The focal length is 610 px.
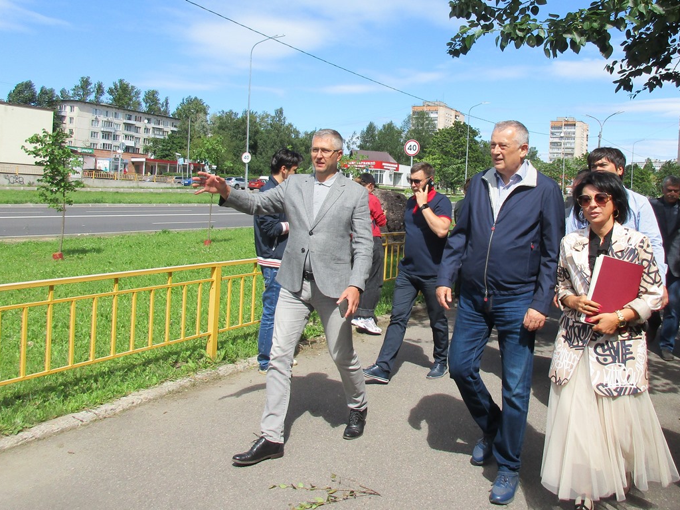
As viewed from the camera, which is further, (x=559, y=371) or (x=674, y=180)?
(x=674, y=180)

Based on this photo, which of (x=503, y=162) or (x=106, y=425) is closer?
(x=503, y=162)

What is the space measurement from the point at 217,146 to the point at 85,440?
19.4m

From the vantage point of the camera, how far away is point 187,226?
69.8 ft

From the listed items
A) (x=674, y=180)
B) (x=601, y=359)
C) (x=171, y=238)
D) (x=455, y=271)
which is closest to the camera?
(x=601, y=359)

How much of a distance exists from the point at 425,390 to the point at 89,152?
252ft

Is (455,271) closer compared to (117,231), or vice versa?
(455,271)

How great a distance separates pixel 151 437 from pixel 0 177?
135 feet

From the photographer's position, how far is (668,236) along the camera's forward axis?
6941mm

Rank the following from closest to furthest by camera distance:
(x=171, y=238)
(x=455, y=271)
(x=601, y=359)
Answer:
(x=601, y=359) → (x=455, y=271) → (x=171, y=238)

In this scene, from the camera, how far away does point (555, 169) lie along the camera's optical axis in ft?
228

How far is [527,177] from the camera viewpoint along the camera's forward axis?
3.37 m

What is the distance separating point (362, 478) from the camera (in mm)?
3477

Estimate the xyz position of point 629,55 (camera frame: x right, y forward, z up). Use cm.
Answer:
(320, 673, 221)

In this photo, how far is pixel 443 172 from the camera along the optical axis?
143ft

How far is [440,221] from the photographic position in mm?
5141

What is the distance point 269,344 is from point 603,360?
9.87 feet

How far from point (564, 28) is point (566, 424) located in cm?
421

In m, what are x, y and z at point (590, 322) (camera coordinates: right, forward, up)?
(1.25, 3.05, -0.34)

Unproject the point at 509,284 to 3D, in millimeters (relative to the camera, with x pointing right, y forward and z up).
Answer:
(931, 3343, -163)

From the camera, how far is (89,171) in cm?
5835

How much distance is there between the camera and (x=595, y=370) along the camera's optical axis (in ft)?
9.97

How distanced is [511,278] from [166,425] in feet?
8.24
